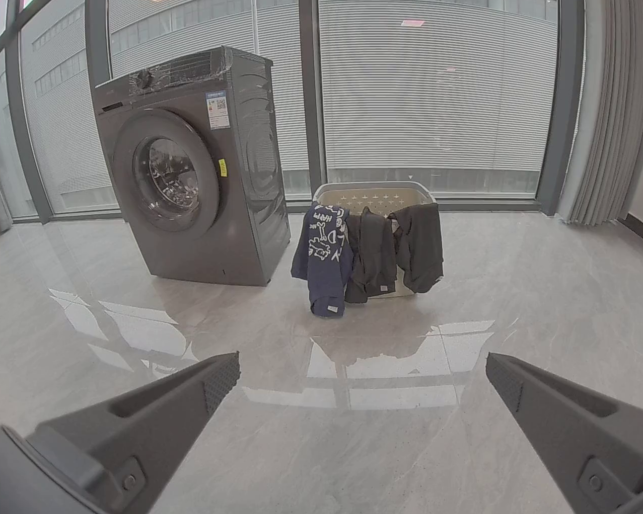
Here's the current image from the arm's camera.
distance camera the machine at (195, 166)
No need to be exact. 76 cm
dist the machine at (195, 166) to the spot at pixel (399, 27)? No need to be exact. 123 cm
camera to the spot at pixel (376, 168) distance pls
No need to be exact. 148 cm
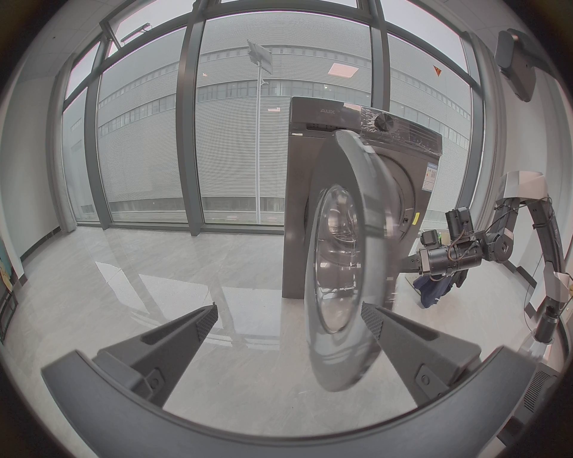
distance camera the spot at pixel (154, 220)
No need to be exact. 135 cm
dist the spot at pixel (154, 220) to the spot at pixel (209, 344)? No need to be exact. 149 cm
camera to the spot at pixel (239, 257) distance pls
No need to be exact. 104 cm
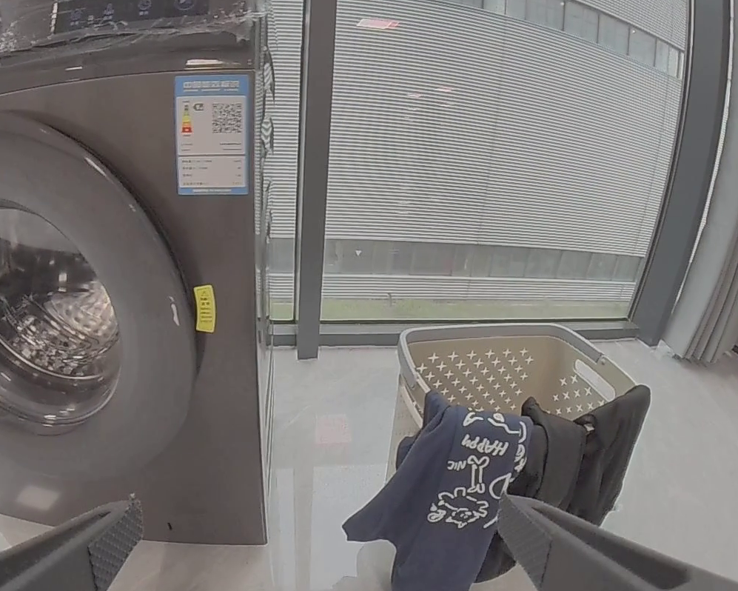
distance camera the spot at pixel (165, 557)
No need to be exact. 52 cm
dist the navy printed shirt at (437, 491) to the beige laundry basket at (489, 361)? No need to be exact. 35 cm
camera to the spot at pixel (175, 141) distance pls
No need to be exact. 31 cm
